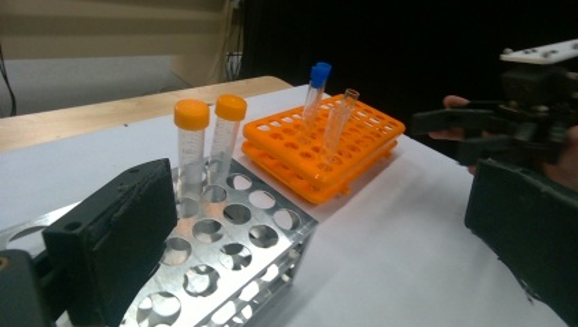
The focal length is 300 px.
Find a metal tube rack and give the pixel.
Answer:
[232, 239]

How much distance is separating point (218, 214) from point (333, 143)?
0.468 feet

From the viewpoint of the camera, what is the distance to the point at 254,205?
0.676ft

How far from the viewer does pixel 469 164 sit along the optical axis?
0.23m

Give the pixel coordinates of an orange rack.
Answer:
[316, 146]

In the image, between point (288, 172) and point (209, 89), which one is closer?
point (288, 172)

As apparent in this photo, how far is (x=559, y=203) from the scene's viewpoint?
0.07m

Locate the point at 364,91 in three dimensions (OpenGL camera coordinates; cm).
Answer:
(31.4, 29.7, -122.5)

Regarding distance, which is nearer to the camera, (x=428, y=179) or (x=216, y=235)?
(x=216, y=235)

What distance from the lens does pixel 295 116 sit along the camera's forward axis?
1.326 ft

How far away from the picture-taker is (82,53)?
1.34 metres

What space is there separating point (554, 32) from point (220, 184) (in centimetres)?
103.7

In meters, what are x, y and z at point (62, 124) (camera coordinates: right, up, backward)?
(-0.287, 0.049, -0.372)

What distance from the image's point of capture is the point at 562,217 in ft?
0.21

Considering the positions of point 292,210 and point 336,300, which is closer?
point 292,210

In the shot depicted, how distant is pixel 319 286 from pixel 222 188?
11.9 cm

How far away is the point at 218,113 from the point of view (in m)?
0.20

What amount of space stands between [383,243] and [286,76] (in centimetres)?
128.5

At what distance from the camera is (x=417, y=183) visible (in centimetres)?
42.2
